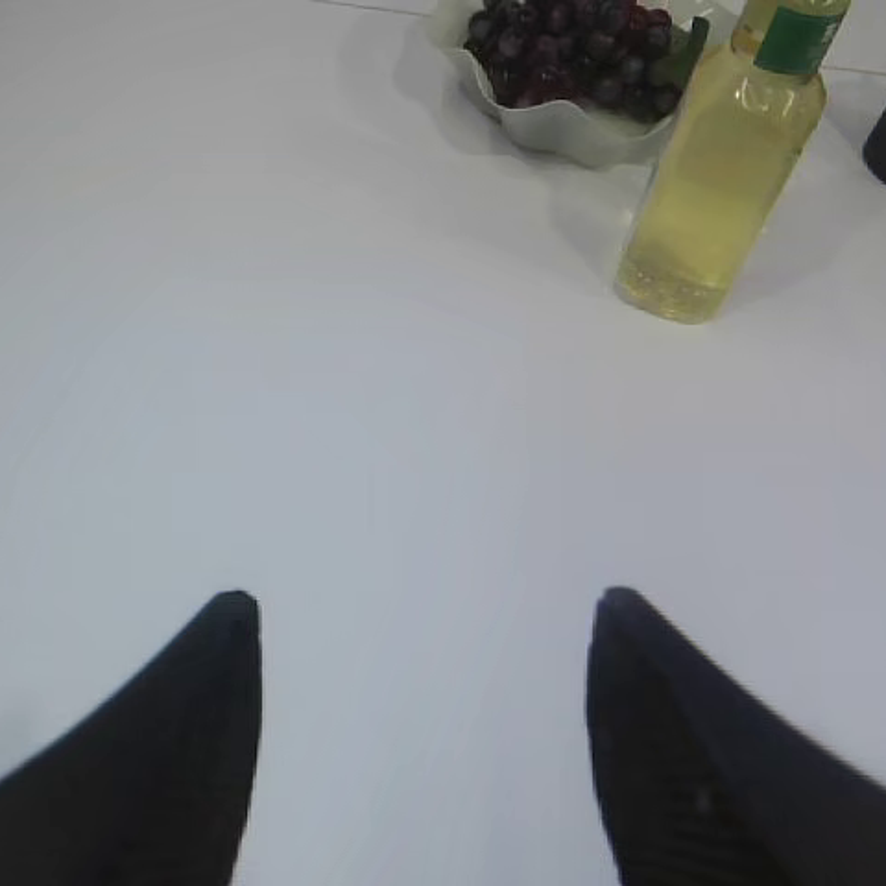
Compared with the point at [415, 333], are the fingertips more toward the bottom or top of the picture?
Bottom
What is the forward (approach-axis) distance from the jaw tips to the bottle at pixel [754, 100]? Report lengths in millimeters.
334 mm
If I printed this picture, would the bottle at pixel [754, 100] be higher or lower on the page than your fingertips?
Higher
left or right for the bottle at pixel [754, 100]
Right
